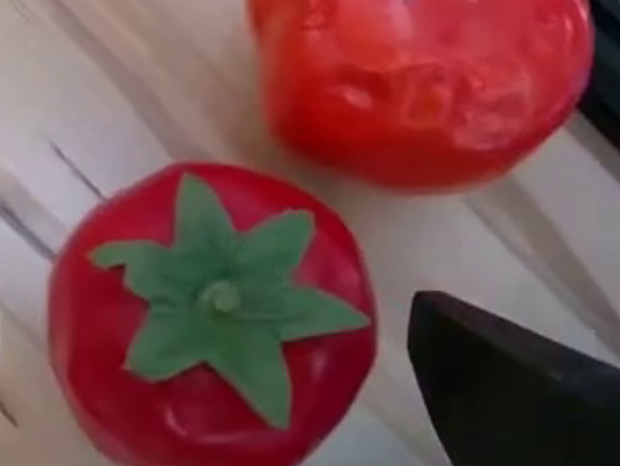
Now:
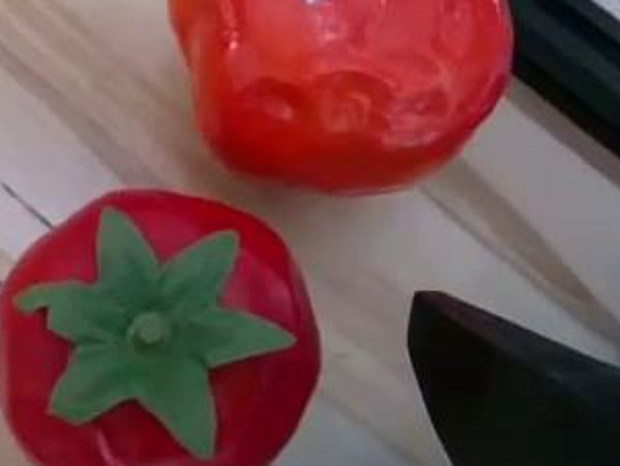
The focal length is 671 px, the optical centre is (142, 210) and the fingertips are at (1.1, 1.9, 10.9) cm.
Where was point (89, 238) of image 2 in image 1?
[168, 201]
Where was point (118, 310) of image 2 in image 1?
[193, 275]
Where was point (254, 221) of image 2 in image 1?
[321, 205]
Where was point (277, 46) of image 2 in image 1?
[362, 34]
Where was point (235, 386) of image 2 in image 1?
[303, 362]
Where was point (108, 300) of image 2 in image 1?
[183, 264]
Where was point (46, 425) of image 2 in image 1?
[107, 384]
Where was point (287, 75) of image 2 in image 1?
[370, 63]
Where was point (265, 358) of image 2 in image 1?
[335, 337]
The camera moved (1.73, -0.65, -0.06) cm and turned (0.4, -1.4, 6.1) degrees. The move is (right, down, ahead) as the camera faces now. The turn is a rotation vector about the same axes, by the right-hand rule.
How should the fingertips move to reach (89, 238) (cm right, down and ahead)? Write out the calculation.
In image 1: (168, 201)
Lens distortion: small
With the camera's turn undone = (168, 201) rotated by (-0.4, 1.4, -6.1) degrees = (184, 202)
Shift in x = 184 - 89 = 95 px
Pixels from centre = 184 - 142 = 42 px
Depth = (focal length · move right - pixels from centre · move ahead) / shift = (671 · 1.73 - 42 · (-0.06)) / 95 = (1160.83 - (-2.52)) / 95 = 1163.35 / 95 = 12.2 cm
Right of the camera = (x - centre x) · depth / focal length = (89 - 142) · 12.2 / 671 = -1.0 cm
Down from the camera = (y - centre y) · depth / focal length = (238 - 210) · 12.2 / 671 = 0.5 cm
From the fingertips = (right, down, depth) - fingertips = (-1.0, 0.5, 12.2) - (1.1, 1.9, 10.9) = (-2.1, -1.4, 1.3) cm
Would closing now pinch that exact spot? no
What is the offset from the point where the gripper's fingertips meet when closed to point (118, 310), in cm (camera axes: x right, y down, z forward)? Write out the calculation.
In image 1: (193, 275)
Lens distortion: small
With the camera's turn undone = (193, 275) rotated by (-0.4, 1.4, -6.1) degrees = (216, 273)
Shift in x = 216 - 118 = 98 px
Pixels from centre = 216 - 142 = 74 px
Depth = (focal length · move right - pixels from centre · move ahead) / shift = (671 · 1.73 - 74 · (-0.06)) / 98 = (1160.83 - (-4.44)) / 98 = 1165.27 / 98 = 11.9 cm
Right of the camera = (x - centre x) · depth / focal length = (118 - 142) · 11.9 / 671 = -0.4 cm
Down from the camera = (y - centre y) · depth / focal length = (310 - 210) · 11.9 / 671 = 1.8 cm
From the fingertips = (right, down, depth) - fingertips = (-0.4, 1.8, 11.9) - (1.1, 1.9, 10.9) = (-1.5, -0.1, 1.0) cm
Would closing now pinch that exact spot? maybe
